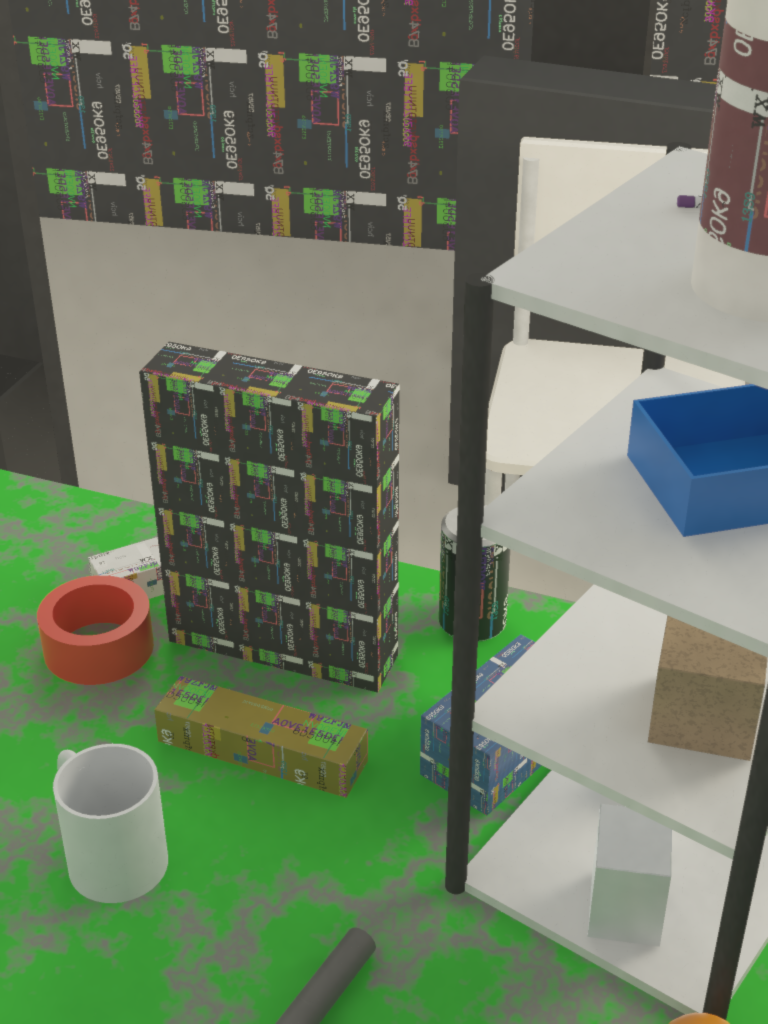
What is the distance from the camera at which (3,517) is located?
63.20 inches

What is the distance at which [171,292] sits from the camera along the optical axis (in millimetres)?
3936

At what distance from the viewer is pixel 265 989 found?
43.87 inches

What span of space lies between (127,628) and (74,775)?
22.0cm

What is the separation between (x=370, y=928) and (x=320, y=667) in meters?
0.292

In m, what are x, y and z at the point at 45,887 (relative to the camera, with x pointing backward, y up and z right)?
(-1.193, -0.300, -0.270)

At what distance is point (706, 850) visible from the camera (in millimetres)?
1211

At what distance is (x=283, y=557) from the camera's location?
132.5cm

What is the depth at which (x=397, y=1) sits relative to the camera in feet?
12.370

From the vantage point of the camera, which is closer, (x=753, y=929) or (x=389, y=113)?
(x=753, y=929)

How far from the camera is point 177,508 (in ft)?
4.383

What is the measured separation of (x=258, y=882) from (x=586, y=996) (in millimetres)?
273

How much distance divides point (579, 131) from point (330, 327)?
4.047 ft

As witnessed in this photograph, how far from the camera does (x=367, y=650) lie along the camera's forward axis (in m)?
1.352

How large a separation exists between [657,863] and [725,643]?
179 millimetres

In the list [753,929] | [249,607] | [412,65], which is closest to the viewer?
[753,929]

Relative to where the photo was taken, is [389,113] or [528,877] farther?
[389,113]

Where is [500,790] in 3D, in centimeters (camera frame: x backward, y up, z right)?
(-125.5, -23.4, 9.8)

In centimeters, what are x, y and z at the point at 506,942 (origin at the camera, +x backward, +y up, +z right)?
(-114.9, -33.1, 9.4)

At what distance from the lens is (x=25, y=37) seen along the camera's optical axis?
4.013 meters

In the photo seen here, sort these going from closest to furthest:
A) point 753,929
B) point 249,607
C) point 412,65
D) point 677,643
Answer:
point 677,643 < point 753,929 < point 249,607 < point 412,65

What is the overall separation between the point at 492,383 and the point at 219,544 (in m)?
1.746
